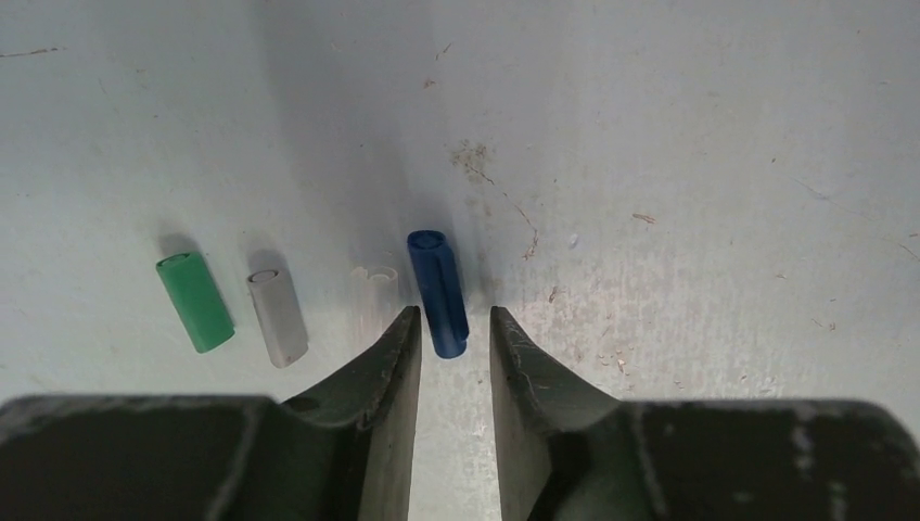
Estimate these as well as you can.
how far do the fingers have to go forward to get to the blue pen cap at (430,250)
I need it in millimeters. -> Approximately 9 millimeters.
